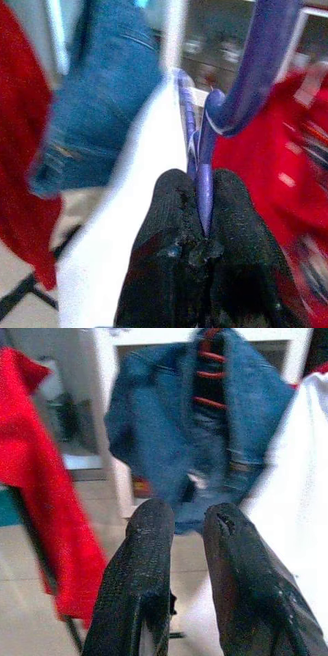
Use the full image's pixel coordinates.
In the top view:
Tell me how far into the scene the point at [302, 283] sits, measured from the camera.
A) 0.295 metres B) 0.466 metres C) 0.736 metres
A)
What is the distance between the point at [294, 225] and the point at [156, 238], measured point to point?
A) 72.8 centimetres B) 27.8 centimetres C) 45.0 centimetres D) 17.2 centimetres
B)
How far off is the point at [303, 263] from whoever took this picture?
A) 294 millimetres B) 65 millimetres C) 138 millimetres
A)
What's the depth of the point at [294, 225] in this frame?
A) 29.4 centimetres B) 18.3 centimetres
A)
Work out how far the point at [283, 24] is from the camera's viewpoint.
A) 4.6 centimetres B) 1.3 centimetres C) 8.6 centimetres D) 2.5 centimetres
A)
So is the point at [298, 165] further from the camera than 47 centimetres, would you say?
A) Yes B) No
B)
